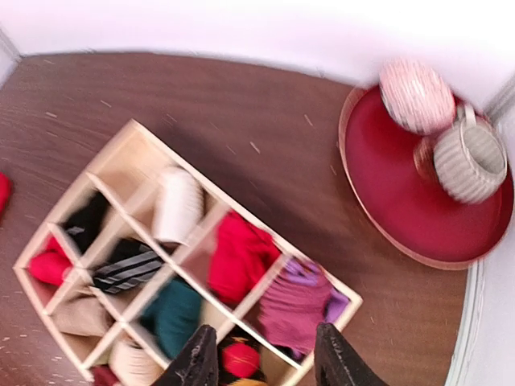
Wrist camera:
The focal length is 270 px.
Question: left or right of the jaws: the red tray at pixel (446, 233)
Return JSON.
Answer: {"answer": "right"}

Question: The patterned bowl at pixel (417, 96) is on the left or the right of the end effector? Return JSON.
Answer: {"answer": "right"}

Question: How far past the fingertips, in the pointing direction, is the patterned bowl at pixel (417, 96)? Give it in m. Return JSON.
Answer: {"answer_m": 0.282}

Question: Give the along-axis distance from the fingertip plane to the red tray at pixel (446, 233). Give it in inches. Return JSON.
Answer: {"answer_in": 7.8}

